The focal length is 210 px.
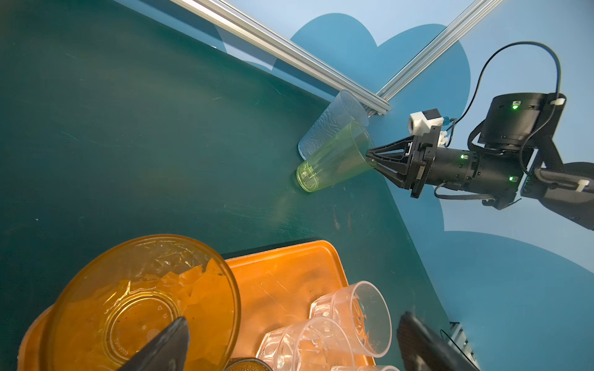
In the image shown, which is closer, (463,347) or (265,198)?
(265,198)

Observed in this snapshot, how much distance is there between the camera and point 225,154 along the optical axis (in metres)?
0.34

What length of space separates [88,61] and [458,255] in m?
0.87

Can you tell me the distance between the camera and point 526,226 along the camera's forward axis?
1.636ft

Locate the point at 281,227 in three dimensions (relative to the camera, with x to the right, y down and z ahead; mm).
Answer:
(-19, 35, 355)

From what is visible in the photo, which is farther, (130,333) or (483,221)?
(483,221)

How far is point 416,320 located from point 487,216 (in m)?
0.66

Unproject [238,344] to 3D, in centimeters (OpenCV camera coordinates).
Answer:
(-6.3, 15.3, 24.5)

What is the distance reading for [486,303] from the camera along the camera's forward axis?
0.56 meters

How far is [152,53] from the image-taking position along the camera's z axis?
330 millimetres

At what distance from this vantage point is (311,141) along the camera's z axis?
17.32 inches

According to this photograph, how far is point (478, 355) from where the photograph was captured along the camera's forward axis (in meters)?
0.58

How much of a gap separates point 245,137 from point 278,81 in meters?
0.23

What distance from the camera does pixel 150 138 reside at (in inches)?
10.89

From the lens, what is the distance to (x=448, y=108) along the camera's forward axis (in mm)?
614

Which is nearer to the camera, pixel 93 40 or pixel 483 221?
pixel 93 40

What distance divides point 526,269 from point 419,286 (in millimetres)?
238
